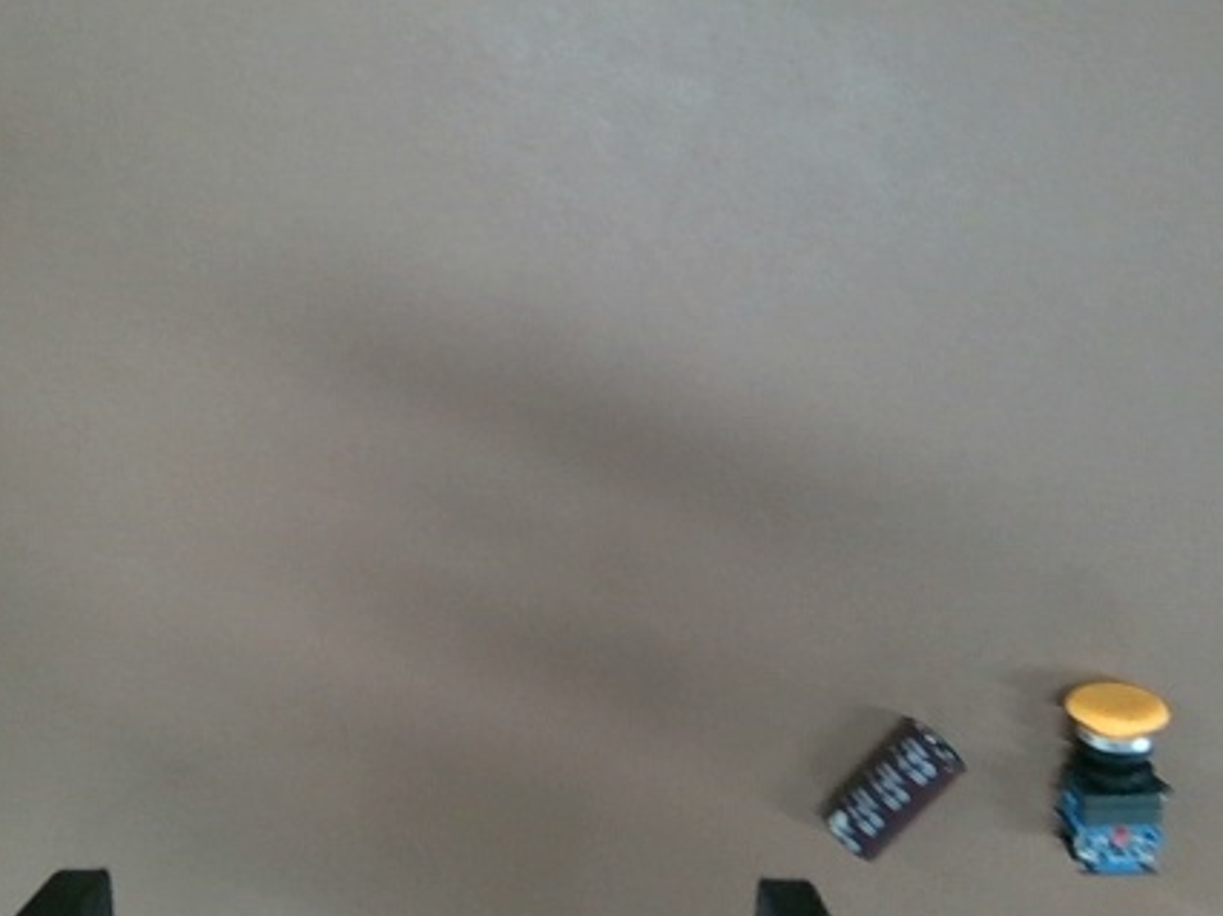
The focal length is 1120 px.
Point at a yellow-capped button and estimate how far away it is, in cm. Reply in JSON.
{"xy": [1112, 773], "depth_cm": 47.4}
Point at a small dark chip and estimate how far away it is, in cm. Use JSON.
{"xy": [894, 785], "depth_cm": 48.8}
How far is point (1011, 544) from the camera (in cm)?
48.1
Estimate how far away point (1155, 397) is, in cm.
45.9
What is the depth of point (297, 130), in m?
0.472
